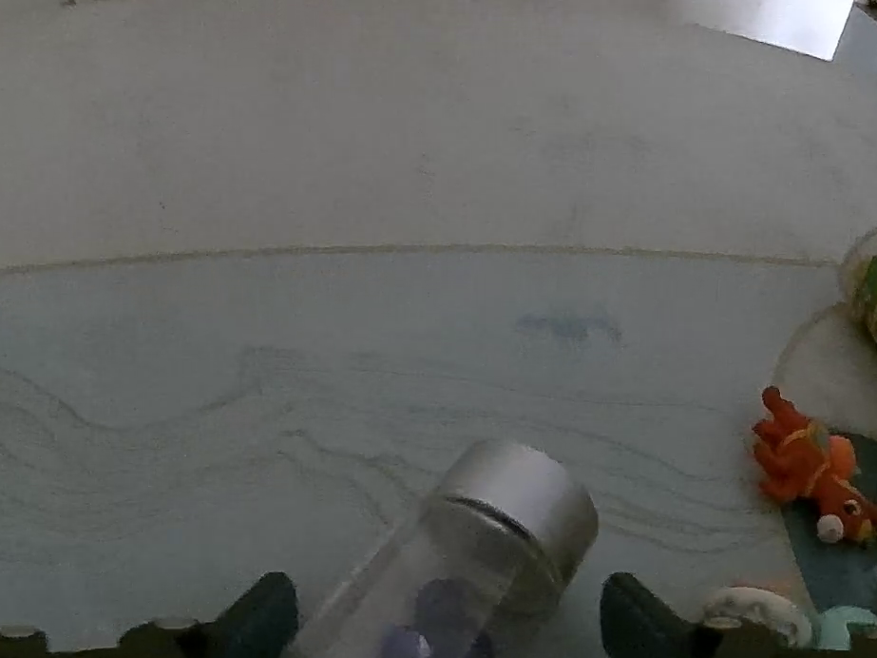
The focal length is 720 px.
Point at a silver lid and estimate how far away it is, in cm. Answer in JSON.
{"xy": [501, 475], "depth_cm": 14.8}
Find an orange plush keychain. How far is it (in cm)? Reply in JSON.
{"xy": [807, 463], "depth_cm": 19.5}
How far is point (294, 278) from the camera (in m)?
0.236
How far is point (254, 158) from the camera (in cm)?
28.1
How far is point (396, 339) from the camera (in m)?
0.224
